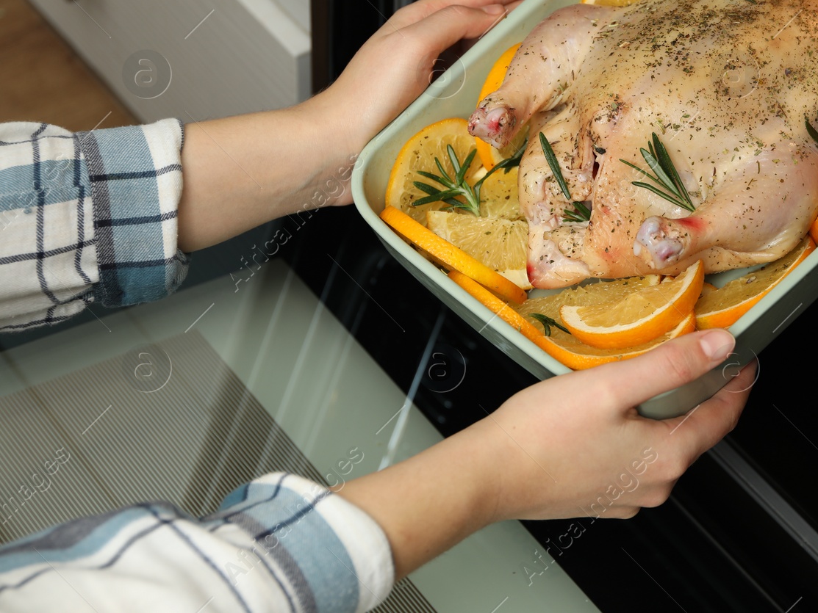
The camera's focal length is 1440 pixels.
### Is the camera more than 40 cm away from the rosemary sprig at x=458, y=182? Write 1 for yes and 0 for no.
1

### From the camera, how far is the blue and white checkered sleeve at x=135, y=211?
about 79.8 cm

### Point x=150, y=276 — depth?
about 80.9 cm

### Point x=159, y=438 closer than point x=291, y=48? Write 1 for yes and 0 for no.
1

